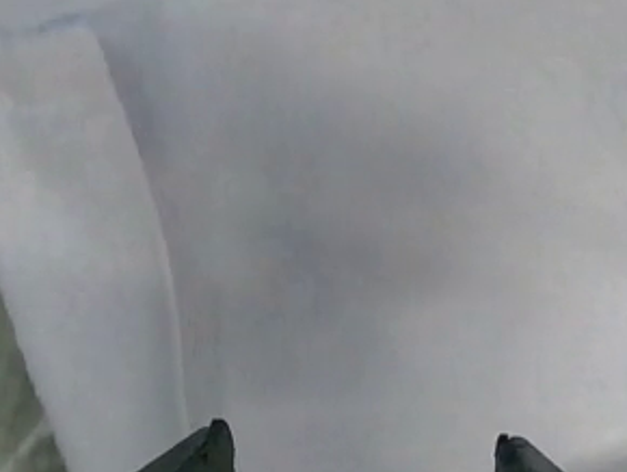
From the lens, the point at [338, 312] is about 23.0 cm away.
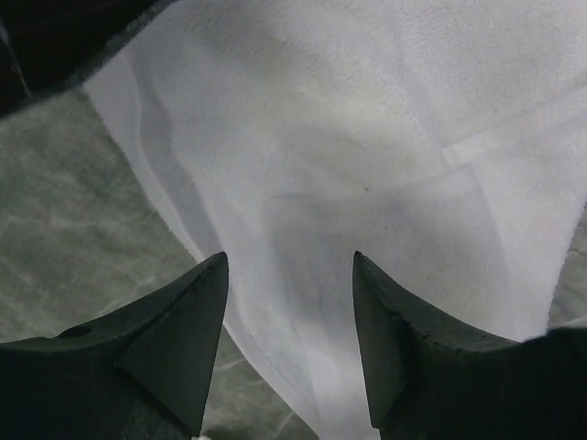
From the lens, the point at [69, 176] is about 18.8 cm away.
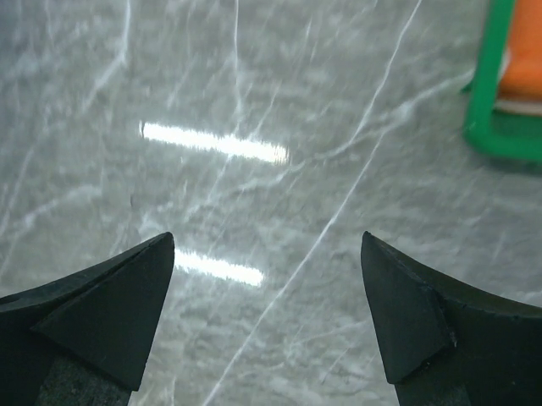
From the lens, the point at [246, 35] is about 29.1 cm away.
